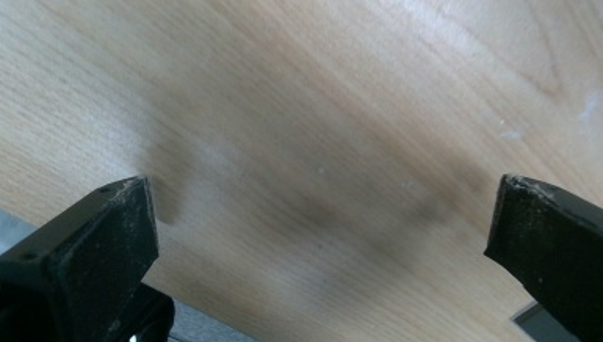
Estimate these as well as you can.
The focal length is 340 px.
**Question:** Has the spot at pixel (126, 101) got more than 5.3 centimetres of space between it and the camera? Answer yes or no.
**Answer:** yes

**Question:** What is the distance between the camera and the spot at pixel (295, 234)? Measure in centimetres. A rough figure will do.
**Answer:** 10 centimetres

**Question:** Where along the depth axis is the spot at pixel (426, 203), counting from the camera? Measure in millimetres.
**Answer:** 104 millimetres

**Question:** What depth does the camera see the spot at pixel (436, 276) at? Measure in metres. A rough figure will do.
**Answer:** 0.11 metres

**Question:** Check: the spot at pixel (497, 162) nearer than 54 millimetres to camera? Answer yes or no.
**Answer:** no

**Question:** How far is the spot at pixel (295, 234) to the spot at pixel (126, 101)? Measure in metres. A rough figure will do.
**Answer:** 0.06 metres

